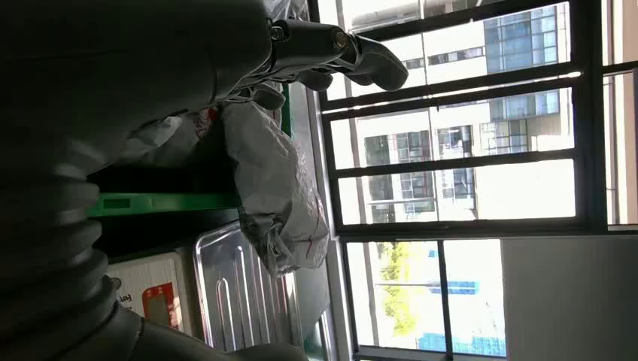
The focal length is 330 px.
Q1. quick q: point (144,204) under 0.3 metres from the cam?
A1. yes

